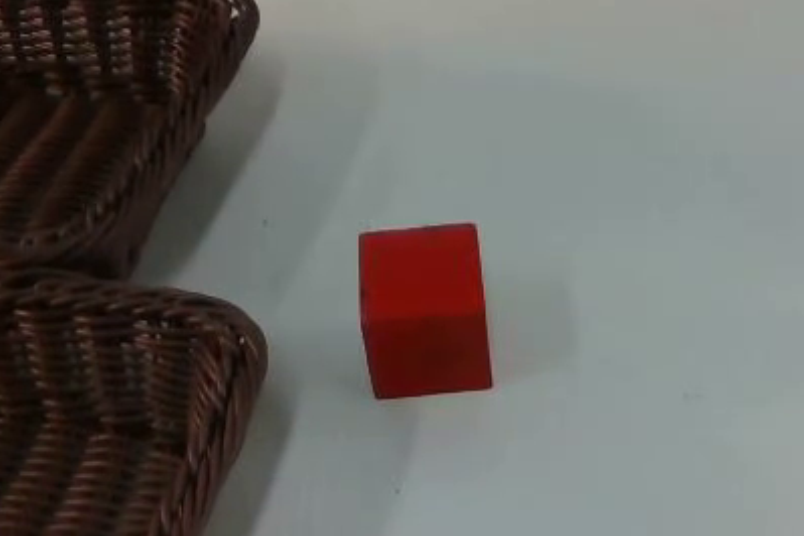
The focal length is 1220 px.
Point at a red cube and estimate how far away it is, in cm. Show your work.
Location: (422, 273)
Opposite edges: (415, 227), (430, 394)
Size in pixels = √((430 - 415)² + (394 - 227)²) = 168 px
Real size ≈ 6.7 cm
Depth = focal length × real size / size in pixels = 1220 × 6.7 / 168 = 48.7 cm
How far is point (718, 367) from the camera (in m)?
0.50
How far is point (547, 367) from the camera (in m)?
0.50
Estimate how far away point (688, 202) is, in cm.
56.5
